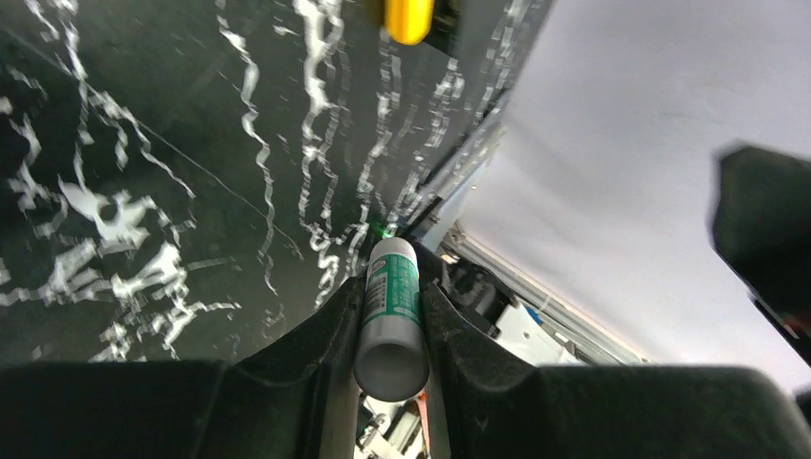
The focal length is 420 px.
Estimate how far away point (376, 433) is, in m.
1.17
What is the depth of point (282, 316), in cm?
32.6
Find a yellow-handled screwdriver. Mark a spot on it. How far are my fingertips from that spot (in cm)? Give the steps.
Where the fingertips would meet: pixel (391, 282), depth ≈ 14.9 cm
Yellow-handled screwdriver: pixel (412, 24), depth ≈ 19.6 cm
Ahead = object depth − fingertip depth = 19.6 − 14.9 = 4.7 cm
Right of the fingertips ≈ 0.9 cm
Down from the fingertips ≈ -11.7 cm
Total distance = √(ahead² + right² + down²) = √(4.7² + 0.9² + (-11.7)²) = 12.6 cm
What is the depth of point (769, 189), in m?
0.19
